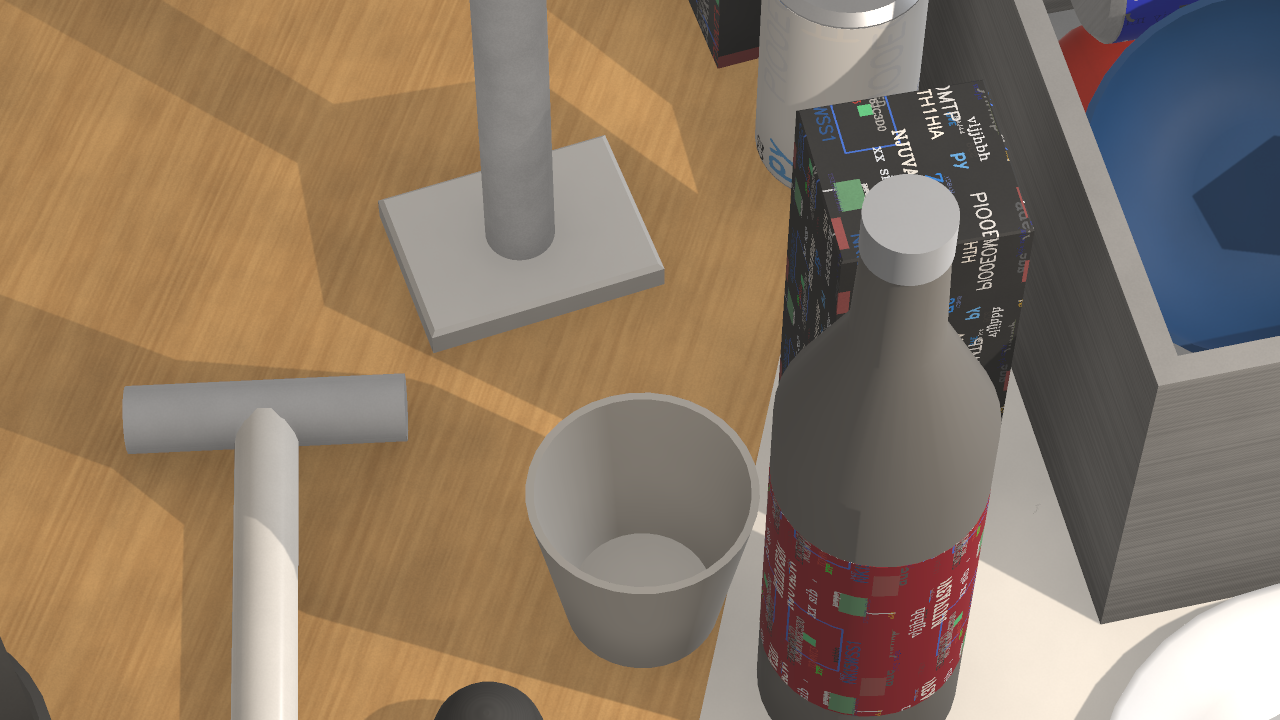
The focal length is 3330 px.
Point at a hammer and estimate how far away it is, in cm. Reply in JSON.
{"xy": [265, 495], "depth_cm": 127.8}
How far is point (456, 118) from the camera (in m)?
1.409
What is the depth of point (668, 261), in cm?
136.9
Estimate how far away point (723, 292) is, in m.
1.360
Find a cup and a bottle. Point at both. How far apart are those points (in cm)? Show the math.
Cup: pixel (642, 522), depth ≈ 128.9 cm
Bottle: pixel (878, 484), depth ≈ 108.1 cm
Difference in the image plane ≈ 8.0 cm
Depth difference = 128.9 − 108.1 = 20.8 cm
Straight-line distance = √(difference in the image plane² + depth difference²) = √(8.0² + 20.8²) = 22.3 cm
